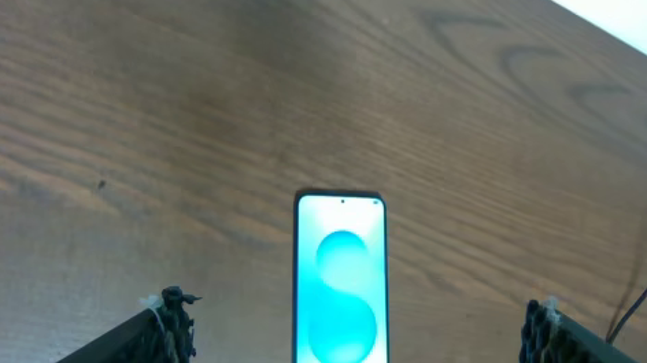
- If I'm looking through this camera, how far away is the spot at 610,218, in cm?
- 46.4 centimeters
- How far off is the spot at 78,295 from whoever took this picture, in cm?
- 28.8 centimeters
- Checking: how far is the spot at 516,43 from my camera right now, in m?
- 0.456 meters
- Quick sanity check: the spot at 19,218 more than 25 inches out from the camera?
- no
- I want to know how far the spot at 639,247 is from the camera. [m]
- 0.472 meters
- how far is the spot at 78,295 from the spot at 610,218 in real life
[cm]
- 50.0 centimeters
